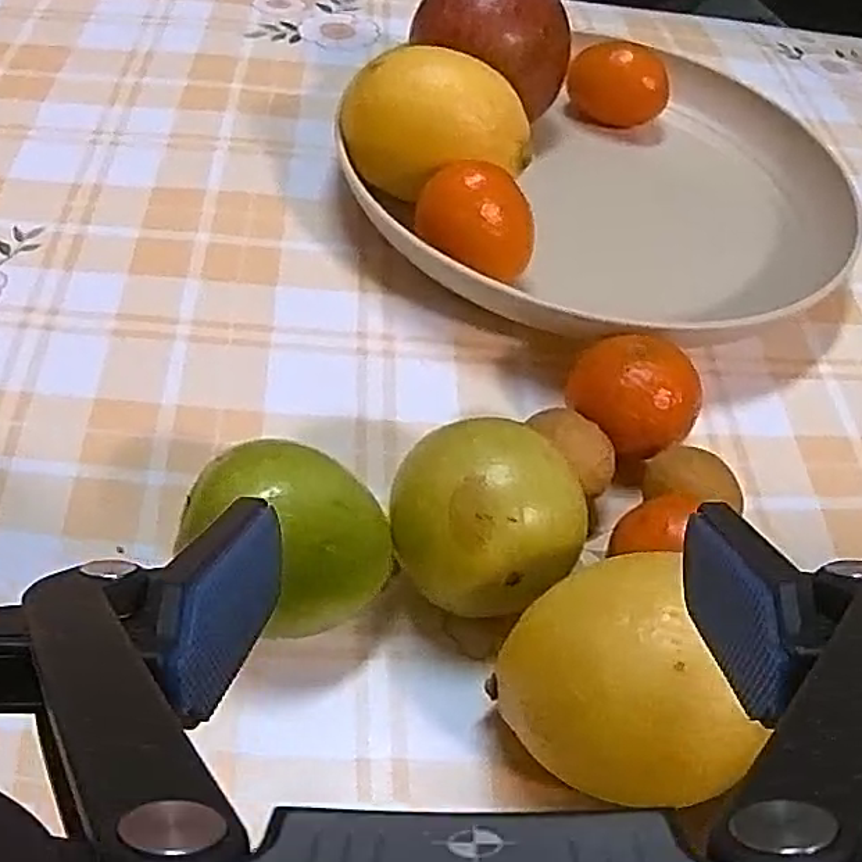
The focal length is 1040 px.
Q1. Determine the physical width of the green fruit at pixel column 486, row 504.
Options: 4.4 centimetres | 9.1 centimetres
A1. 4.4 centimetres

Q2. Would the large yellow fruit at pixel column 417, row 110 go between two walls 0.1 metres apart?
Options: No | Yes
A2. Yes

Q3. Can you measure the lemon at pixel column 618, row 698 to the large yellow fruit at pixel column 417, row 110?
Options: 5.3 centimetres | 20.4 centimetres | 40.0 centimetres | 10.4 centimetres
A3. 20.4 centimetres

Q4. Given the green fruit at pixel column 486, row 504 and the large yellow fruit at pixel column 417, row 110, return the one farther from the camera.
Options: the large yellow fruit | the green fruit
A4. the large yellow fruit

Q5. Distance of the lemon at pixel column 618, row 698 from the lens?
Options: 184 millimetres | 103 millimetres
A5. 184 millimetres

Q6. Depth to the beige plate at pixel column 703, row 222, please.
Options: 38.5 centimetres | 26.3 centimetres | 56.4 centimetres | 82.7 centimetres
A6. 38.5 centimetres

